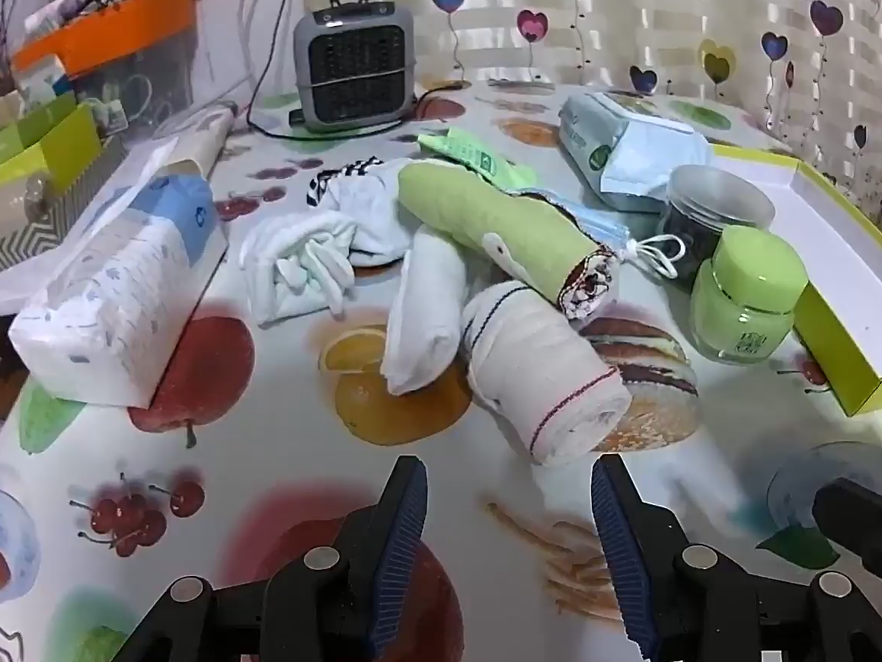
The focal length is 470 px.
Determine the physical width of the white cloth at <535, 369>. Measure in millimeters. Around 45 millimeters
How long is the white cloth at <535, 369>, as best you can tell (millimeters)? Around 80 millimeters
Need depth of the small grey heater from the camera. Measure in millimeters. Around 361 millimeters
